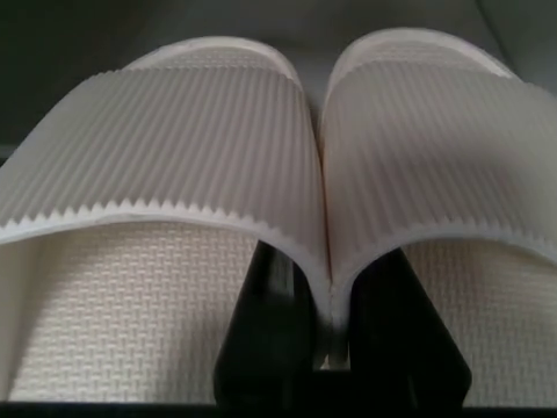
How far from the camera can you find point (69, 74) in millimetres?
283

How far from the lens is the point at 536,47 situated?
0.885ft

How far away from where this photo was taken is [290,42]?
31.7cm

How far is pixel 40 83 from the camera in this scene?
270 mm

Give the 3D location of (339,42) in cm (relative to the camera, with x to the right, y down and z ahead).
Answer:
(5.1, -13.9, 31.3)

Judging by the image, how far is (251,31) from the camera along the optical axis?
0.31 m

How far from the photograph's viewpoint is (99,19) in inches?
11.74

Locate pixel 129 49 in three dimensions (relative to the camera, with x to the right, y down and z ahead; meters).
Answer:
(-0.121, -0.130, 0.312)

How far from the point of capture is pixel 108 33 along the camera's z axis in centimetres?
30.7

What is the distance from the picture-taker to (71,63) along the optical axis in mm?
293
